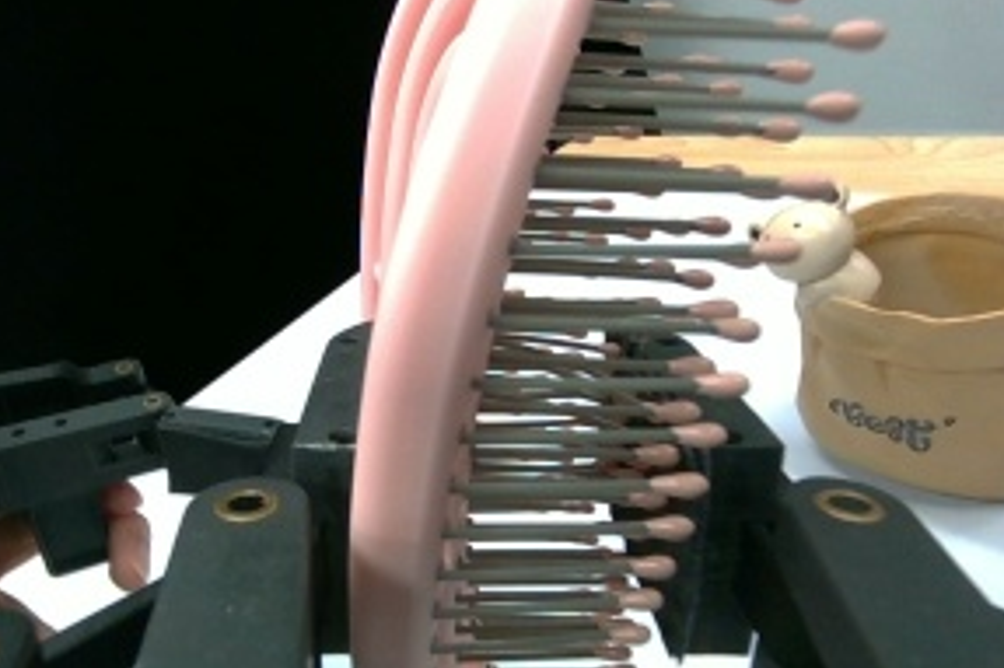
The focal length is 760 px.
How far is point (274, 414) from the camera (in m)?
0.469
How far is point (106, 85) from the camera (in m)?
1.119
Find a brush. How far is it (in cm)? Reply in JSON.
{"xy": [571, 442], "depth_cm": 8.1}
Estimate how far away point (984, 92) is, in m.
1.241
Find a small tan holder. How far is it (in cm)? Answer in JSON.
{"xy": [942, 393], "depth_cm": 21.9}
